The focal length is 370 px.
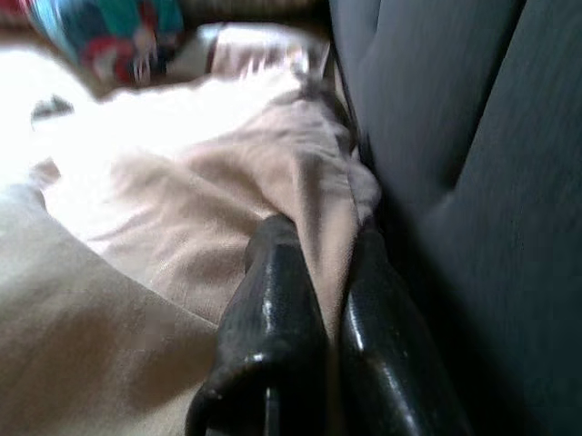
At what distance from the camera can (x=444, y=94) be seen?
0.202m

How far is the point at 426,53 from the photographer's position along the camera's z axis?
8.50 inches

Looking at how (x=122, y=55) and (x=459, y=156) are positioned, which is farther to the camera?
(x=122, y=55)

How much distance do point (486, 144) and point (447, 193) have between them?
0.050 meters

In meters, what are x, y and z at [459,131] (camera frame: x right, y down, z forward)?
(0.090, -0.046, 0.192)

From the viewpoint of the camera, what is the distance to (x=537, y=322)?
14.0cm

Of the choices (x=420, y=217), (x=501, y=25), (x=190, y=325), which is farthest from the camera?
(x=420, y=217)

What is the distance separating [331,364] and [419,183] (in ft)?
0.715

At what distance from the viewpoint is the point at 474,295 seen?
0.614 feet

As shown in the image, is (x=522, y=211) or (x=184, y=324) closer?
(x=184, y=324)

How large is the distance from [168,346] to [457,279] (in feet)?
0.583

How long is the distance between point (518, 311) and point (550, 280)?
0.086ft

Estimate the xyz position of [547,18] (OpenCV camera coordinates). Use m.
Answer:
(0.087, -0.068, 0.122)

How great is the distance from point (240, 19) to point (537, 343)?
0.878 meters

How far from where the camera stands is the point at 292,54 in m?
0.707

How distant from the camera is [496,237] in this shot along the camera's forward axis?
0.532 feet

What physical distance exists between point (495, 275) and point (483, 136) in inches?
2.54

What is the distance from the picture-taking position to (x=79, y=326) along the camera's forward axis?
0.077m

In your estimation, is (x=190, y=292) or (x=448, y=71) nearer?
(x=190, y=292)

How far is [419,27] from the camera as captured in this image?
0.223 m

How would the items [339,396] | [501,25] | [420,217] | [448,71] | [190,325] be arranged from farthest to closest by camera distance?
[420,217]
[448,71]
[501,25]
[190,325]
[339,396]

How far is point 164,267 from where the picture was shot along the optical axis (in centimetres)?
10.0

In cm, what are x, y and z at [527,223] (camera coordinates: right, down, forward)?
(9.2, 0.2, 14.0)
